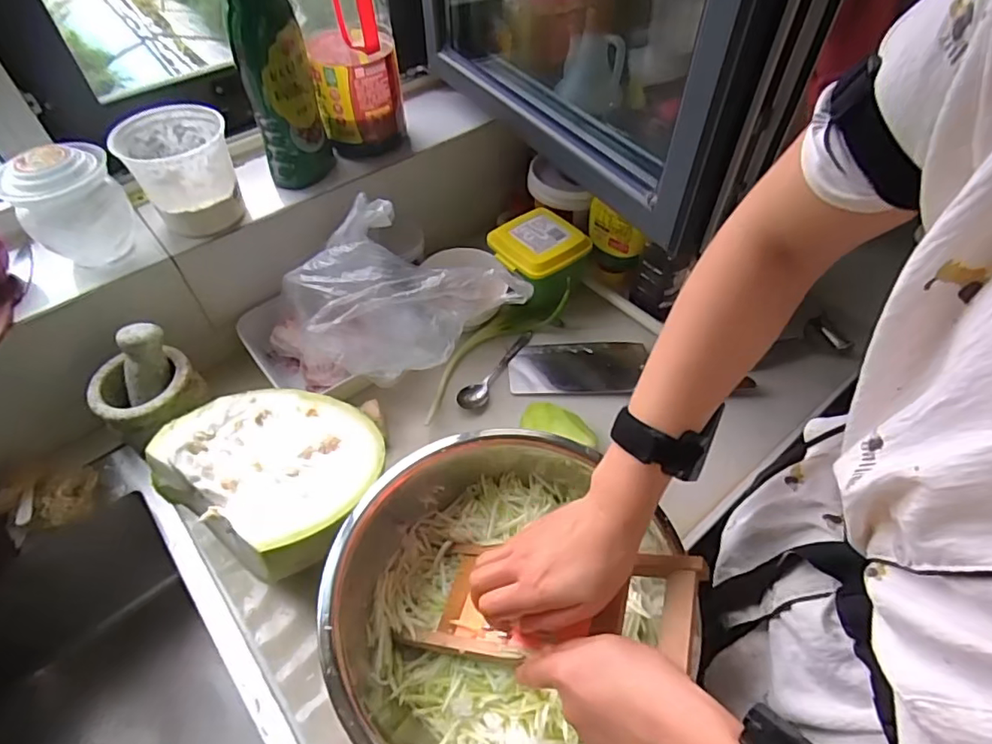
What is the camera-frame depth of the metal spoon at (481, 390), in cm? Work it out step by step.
Opposite edges: (457, 403), (532, 335)
True size across the line of sight ≈ 13.5 cm
Size in pixels = √((532 - 457)² + (403 - 335)²) = 101 px
Focal length ≈ 560 px
Distance from the camera = focal length × true size / size in pixels = 560 × 13.5 / 101 = 74.9 cm
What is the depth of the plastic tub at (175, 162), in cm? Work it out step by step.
Opposite edges: (159, 106), (190, 238)
True size across the line of sight ≈ 15.6 cm
Size in pixels = √((190 - 159)² + (238 - 106)²) = 136 px
Distance from the camera = focal length × true size / size in pixels = 560 × 15.6 / 136 = 64.2 cm
